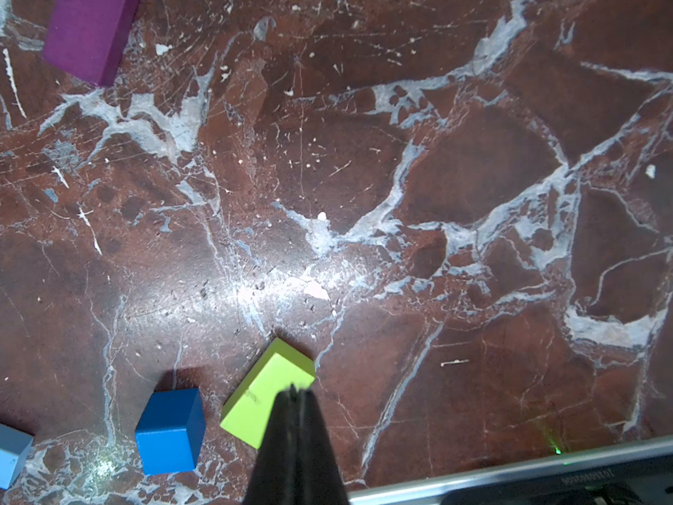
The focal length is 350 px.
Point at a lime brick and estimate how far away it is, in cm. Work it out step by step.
Pixel: (281, 368)
Edge pixels: (234, 435), (299, 352)
Size in pixels = sqrt((299 - 234)^2 + (435 - 352)^2) = 105 px
Actual size: about 6.3 cm
Distance = focal length * actual size / size in pixels = 350 * 6.3 / 105 = 21.0 cm
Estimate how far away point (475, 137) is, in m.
0.194
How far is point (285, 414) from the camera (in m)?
0.081
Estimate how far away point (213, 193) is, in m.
0.199
